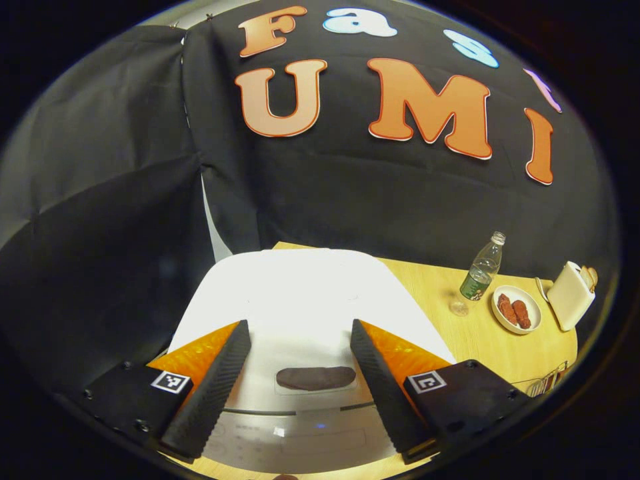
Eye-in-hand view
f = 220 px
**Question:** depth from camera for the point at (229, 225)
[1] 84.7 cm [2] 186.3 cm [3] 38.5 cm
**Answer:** 1

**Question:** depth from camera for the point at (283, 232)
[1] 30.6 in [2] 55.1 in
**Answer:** 1

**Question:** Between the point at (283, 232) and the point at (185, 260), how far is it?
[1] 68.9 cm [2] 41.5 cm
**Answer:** 2

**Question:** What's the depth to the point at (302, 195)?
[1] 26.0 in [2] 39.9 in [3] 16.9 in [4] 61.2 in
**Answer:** 1

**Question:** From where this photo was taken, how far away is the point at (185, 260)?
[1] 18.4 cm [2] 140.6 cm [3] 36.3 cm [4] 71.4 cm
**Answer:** 4

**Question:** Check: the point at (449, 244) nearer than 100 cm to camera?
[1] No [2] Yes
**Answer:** 2

